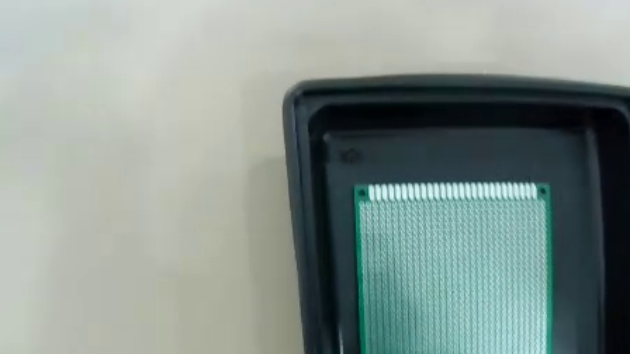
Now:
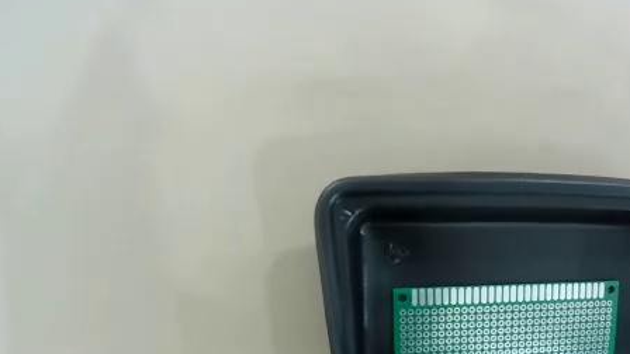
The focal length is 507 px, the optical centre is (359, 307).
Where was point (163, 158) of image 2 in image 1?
[176, 84]
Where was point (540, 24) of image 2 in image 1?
out of view
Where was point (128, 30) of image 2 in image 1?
out of view
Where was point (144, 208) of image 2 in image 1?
[156, 122]
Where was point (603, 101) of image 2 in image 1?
[527, 48]
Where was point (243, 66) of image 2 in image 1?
[242, 19]
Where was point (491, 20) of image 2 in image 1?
out of view
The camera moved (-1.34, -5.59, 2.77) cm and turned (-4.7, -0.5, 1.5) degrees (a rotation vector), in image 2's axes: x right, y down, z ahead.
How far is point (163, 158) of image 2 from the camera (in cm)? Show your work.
Same point in image 1: (176, 84)
Lens distortion: too large to triangulate
Depth by eye ≈ 14.7 cm
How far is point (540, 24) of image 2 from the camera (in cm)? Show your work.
Same point in image 1: out of view, so can't triangulate
Depth by eye ≈ 14.1 cm
